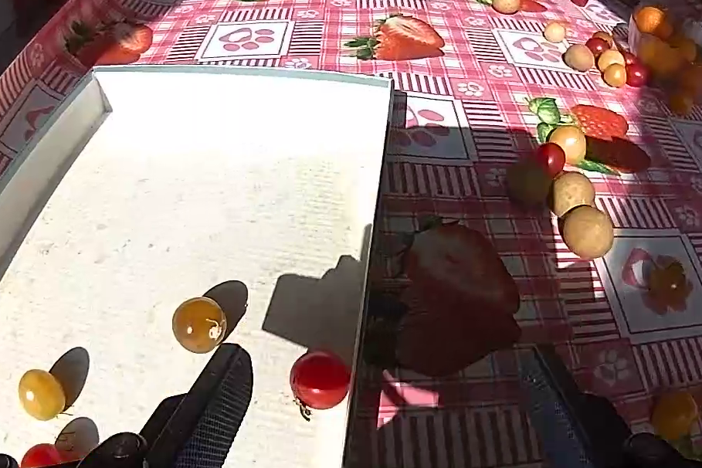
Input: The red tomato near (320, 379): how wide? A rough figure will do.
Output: 0.02 meters
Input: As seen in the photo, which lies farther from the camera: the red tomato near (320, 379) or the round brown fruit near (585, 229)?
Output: the round brown fruit
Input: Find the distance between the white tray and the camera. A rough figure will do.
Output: 0.24 meters
